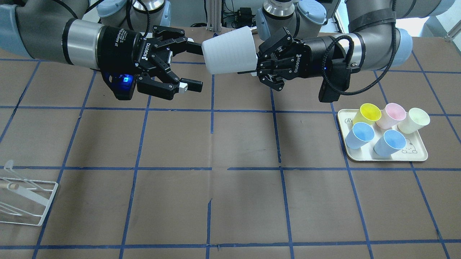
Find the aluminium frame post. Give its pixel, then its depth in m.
(214, 24), 1.160 m
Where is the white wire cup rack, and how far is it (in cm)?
(23, 201), 76.9 cm
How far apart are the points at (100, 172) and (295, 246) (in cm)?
66.1
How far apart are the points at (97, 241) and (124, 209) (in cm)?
10.8
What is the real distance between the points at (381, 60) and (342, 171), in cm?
49.0
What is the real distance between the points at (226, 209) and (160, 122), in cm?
40.3
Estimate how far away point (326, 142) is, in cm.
92.8
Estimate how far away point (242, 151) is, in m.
0.890
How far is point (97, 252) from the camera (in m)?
0.709
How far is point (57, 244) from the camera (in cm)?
71.6
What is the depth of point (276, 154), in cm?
89.0
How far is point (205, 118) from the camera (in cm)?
94.9
